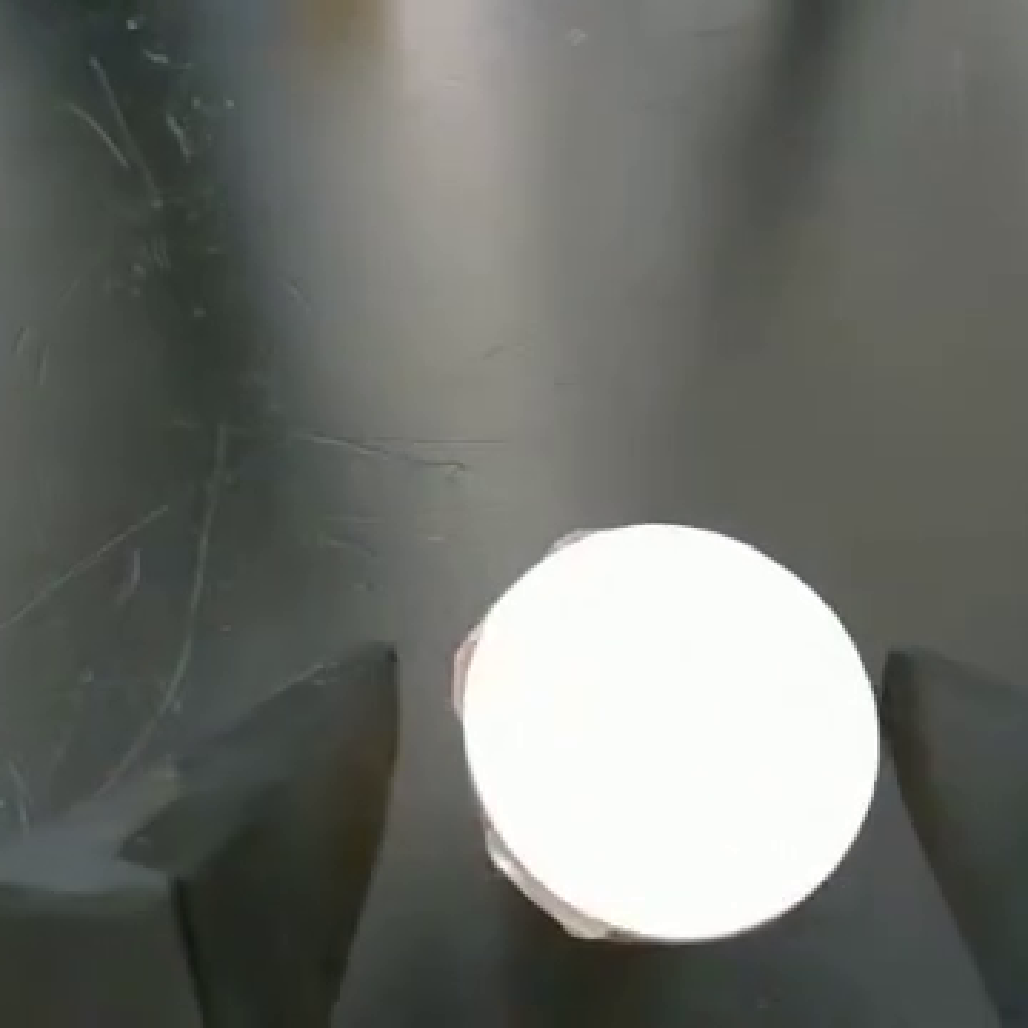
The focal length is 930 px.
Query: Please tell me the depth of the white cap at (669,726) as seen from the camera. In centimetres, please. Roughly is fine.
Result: Roughly 10 cm.
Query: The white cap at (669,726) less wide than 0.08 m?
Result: yes
